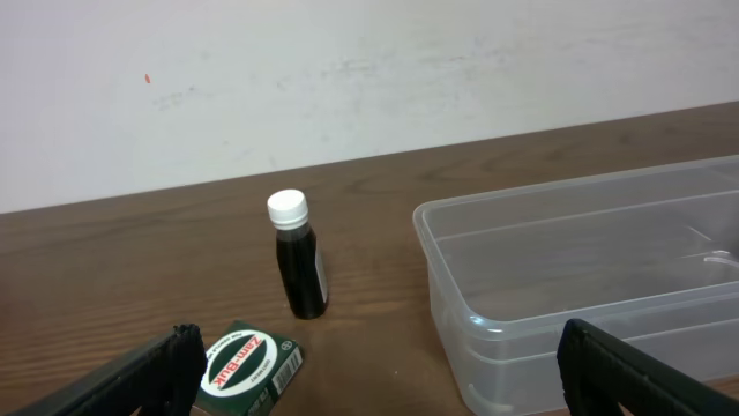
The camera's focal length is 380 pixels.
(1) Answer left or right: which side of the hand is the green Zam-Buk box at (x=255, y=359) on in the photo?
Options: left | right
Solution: left
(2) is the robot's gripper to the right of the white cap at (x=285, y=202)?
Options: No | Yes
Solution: Yes
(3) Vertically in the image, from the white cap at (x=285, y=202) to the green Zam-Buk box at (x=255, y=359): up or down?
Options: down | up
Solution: down
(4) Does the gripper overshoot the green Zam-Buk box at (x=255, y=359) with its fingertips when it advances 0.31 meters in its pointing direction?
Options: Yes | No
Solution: Yes
